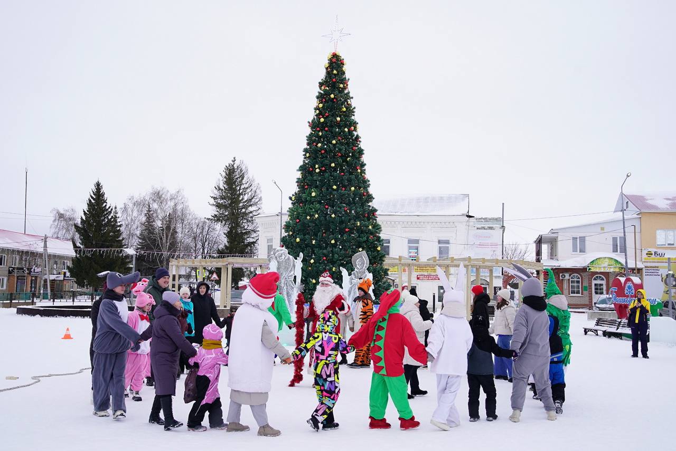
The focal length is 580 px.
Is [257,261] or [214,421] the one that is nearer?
[214,421]

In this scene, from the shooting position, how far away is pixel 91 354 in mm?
8445

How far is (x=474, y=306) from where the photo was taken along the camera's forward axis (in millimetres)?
8336

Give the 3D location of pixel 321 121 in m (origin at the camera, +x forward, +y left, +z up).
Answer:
(17.77, 0.51, 3.21)

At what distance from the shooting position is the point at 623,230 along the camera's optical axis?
123 feet

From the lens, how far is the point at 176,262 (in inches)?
1137

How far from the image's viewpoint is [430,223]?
4562cm

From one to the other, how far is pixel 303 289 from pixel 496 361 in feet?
23.1

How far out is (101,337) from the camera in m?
7.45

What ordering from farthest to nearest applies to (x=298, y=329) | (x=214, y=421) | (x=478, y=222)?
(x=478, y=222) → (x=298, y=329) → (x=214, y=421)

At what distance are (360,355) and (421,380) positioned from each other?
193 centimetres

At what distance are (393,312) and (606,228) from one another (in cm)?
4648

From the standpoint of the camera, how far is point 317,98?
18.1 m

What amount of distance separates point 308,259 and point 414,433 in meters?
10.5

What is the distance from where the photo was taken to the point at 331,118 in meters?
17.7

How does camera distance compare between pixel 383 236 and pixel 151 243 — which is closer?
pixel 383 236

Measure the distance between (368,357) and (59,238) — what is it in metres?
63.1

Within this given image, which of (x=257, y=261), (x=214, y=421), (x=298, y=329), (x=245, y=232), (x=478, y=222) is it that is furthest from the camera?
(x=245, y=232)

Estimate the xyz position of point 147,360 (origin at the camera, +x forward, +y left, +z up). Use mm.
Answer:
(9250, 3039, -2158)

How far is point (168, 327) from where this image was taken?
685 cm

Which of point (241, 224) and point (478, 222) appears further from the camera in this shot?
point (241, 224)

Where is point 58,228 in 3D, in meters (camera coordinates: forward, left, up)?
(75.25, 36.24, -0.34)

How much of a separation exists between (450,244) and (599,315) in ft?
52.7
